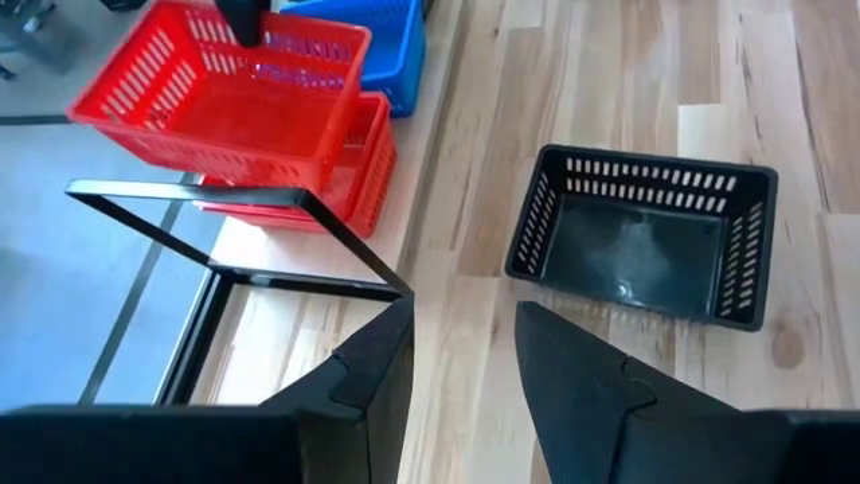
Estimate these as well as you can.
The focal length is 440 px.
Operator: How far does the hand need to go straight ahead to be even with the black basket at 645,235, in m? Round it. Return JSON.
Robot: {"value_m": 0.23}
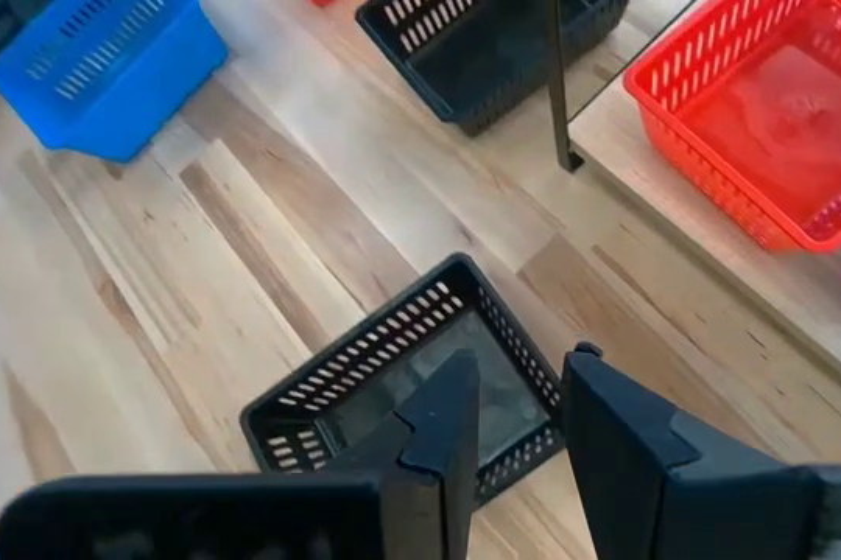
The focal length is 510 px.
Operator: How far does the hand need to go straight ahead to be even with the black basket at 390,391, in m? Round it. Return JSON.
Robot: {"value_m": 0.17}
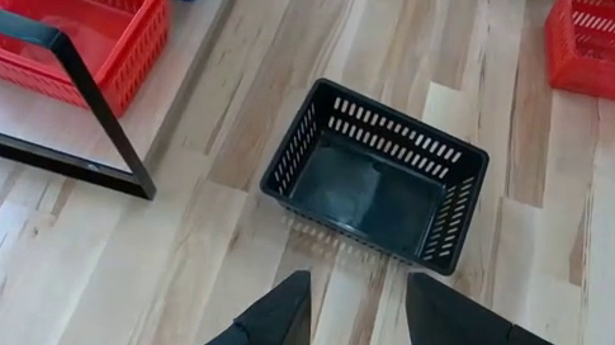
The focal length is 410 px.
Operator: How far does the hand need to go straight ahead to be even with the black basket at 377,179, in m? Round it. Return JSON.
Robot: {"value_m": 0.27}
